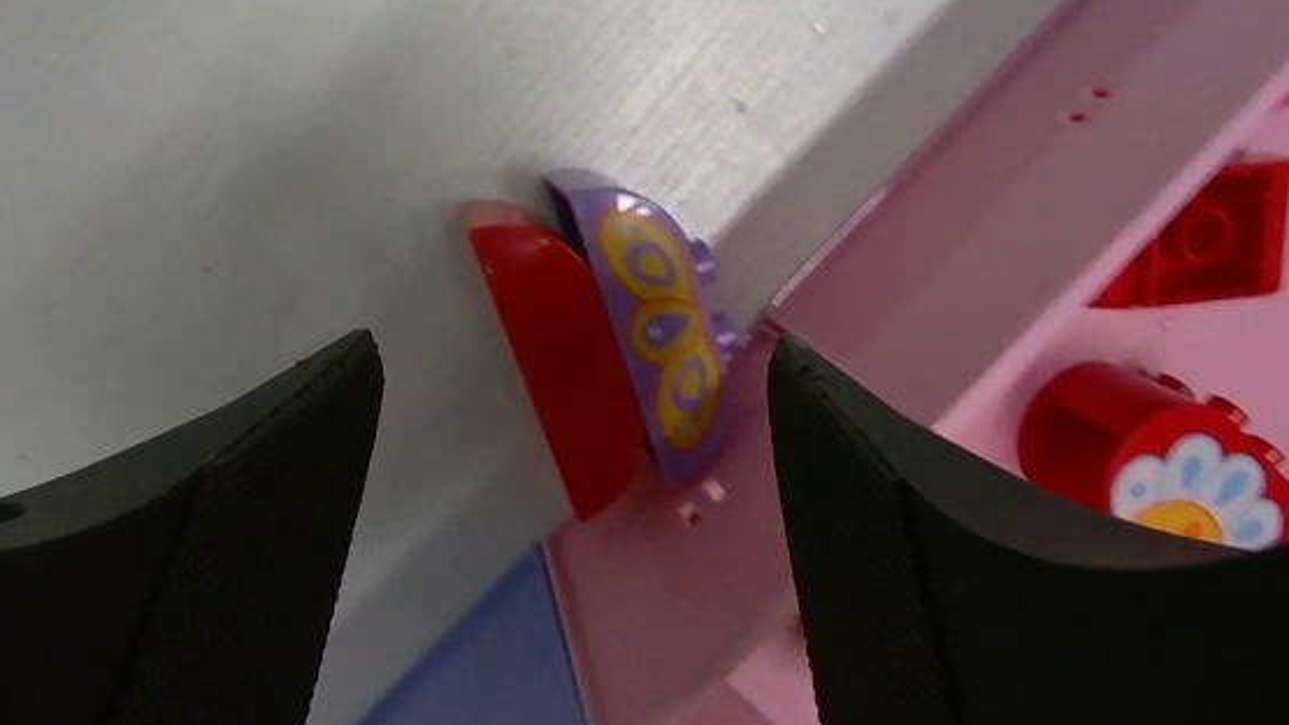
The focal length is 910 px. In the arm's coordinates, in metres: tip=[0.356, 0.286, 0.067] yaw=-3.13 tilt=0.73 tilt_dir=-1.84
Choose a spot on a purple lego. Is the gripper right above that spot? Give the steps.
Purple lego: at (658, 273)
Spot straight below the gripper: (545, 317)
Offset right in the image ~ 0.022 m
Offset up in the image ~ 0.008 m
Image right, in the arm's axes = (cos(yaw), sin(yaw)) = (cos(-3.13), sin(-3.13)) = (-1.000, -0.012)
Image up, in the arm's axes = (-sin(yaw), cos(yaw)) = (0.012, -1.000)
Move = offset right * image right + offset up * image up = 0.022 * (-1.000, -0.012) + 0.008 * (0.012, -1.000) = (-0.022, -0.008) m
Target = tip + move = (0.356, 0.286) + (-0.022, -0.008) = (0.334, 0.278) m
Distance to move = sqrt((-0.022)**2 + (-0.008)**2) = 0.023 m
Lined up (within 0.02 m)? 0.023 >= 0.02, so no
